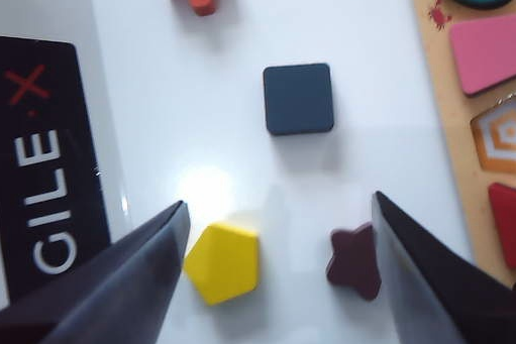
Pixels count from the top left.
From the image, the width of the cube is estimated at 35 millimeters.
